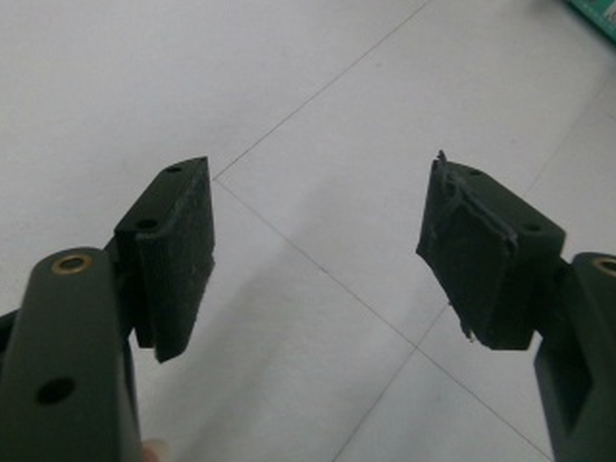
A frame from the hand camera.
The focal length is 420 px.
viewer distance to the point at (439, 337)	137 millimetres
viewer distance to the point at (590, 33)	215 millimetres
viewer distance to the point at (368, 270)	145 millimetres
